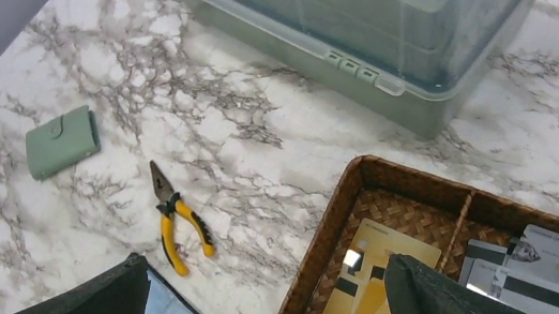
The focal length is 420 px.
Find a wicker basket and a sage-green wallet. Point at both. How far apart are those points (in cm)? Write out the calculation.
Wicker basket: at (443, 212), depth ≈ 42.8 cm
Sage-green wallet: at (66, 139), depth ≈ 58.0 cm
Gap in the image plane ≈ 47.7 cm
Depth gap = 58.0 - 42.8 = 15.2 cm
Straight-line distance = sqrt(gap in the image plane^2 + depth gap^2) = sqrt(47.7^2 + 15.2^2) = 50.1 cm
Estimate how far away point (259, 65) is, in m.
0.556
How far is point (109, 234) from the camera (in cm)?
53.1
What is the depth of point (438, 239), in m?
0.422
